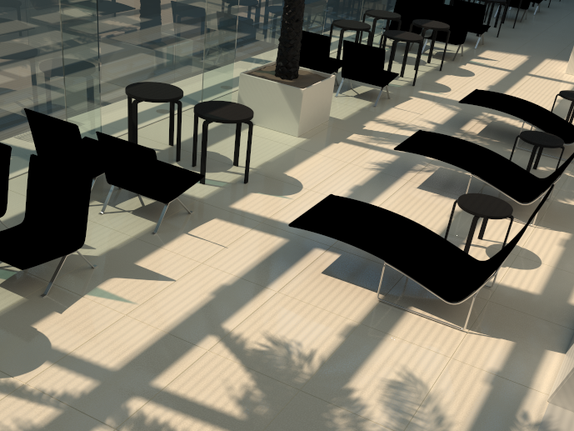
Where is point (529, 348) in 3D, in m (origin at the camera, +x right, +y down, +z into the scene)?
(2.07, 1.13, 6.19)

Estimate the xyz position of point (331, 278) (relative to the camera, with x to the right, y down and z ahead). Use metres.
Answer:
(0.42, 0.60, 6.88)

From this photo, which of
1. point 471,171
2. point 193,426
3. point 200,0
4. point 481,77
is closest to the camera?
point 193,426

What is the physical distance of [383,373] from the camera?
5608mm

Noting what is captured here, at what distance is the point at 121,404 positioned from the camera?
4.92 m

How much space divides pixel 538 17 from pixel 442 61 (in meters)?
8.05

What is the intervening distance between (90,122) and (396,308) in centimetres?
421

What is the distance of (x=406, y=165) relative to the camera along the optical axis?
32.2ft

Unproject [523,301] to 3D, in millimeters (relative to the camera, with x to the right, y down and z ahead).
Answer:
(2235, 815, 6907)

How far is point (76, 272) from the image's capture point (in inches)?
255

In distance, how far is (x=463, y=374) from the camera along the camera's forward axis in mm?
5721

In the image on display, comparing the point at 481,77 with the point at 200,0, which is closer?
the point at 200,0

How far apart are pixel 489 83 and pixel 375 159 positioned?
5184 mm

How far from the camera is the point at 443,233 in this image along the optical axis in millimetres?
8077

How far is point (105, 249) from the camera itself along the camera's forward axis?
22.6 ft

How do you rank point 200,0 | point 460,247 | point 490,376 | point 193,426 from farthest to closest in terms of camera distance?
1. point 200,0
2. point 460,247
3. point 490,376
4. point 193,426

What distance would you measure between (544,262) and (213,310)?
3667mm

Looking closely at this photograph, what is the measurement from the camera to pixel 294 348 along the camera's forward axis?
19.0ft

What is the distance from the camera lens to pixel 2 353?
528 cm

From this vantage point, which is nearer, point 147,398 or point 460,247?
point 147,398

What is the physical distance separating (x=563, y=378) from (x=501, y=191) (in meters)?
3.43

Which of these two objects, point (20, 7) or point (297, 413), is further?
point (20, 7)

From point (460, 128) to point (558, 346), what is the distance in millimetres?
5744
